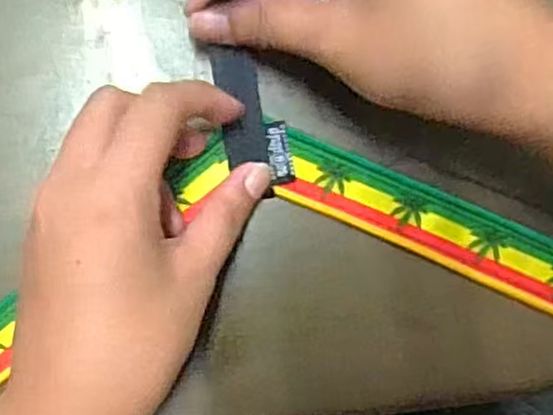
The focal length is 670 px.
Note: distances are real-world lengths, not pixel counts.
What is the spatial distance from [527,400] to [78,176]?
0.331 metres

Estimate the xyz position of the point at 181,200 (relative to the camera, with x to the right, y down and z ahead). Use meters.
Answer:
(-0.039, -0.003, 0.272)

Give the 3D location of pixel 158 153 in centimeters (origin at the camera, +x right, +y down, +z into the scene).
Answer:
(-3.9, -1.7, 21.7)

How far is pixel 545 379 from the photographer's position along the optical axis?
0.290 metres

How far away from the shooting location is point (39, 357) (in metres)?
0.206

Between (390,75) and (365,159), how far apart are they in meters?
0.062

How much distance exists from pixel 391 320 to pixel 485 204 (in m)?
0.058

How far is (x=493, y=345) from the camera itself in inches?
11.29

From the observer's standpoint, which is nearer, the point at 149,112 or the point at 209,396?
the point at 149,112

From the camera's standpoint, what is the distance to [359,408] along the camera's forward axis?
27.9 cm

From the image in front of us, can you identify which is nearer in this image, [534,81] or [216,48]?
[534,81]

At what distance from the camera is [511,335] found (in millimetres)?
287

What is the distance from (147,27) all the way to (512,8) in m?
0.135

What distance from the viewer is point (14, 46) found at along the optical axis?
27.0 cm

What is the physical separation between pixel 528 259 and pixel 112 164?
0.169 metres

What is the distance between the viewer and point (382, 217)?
282 millimetres

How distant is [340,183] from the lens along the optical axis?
282 millimetres

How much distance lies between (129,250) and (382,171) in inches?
4.73

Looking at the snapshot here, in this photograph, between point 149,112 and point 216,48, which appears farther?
point 216,48

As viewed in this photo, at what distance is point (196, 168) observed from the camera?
0.273 meters

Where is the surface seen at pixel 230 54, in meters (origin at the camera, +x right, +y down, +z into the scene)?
(-0.019, -0.060, 0.269)
